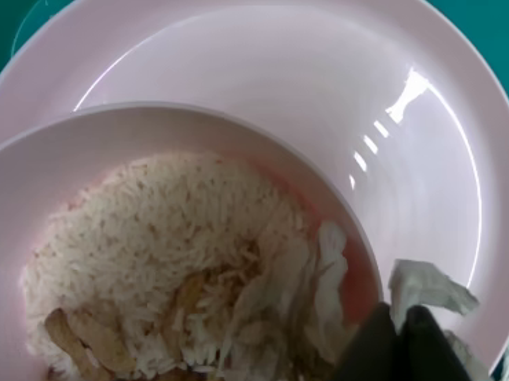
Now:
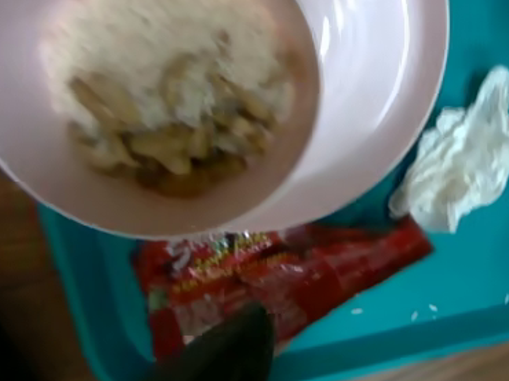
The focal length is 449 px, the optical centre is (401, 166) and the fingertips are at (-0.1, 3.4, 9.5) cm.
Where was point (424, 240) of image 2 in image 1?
out of view
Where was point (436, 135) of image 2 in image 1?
out of view
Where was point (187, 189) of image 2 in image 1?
out of view
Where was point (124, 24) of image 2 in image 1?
[126, 235]
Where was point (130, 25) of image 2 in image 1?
[133, 236]
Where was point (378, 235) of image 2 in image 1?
out of view
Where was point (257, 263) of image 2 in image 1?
out of view
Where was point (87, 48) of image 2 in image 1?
[78, 271]
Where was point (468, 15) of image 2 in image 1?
out of view
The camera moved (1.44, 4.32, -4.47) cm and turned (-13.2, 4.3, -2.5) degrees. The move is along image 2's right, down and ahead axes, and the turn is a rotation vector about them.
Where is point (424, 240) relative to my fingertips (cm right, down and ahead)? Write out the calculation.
Match in image 1: out of view, so can't triangulate
Estimated depth ≈ 22.4 cm
Right of the camera = (x - centre x) × depth / focal length = (424 - 401) × 22.4 / 449 = 1.1 cm
Down from the camera = (y - centre y) × depth / focal length = (240 - 166) × 22.4 / 449 = 3.7 cm
From the fingertips = (right, down, depth) - fingertips = (1.1, 3.7, 22.4) - (-0.1, 3.4, 9.5) = (1.2, 0.3, 12.9) cm
Between the fingers? no
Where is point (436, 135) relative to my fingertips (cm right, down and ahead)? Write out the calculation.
Match in image 1: out of view, so can't triangulate
Estimated depth ≈ 23.1 cm
Right of the camera = (x - centre x) × depth / focal length = (436 - 401) × 23.1 / 449 = 1.8 cm
Down from the camera = (y - centre y) × depth / focal length = (135 - 166) × 23.1 / 449 = -1.6 cm
From the fingertips = (right, down, depth) - fingertips = (1.8, -1.6, 23.1) - (-0.1, 3.4, 9.5) = (1.9, -5.0, 13.6) cm
Between the fingers? no
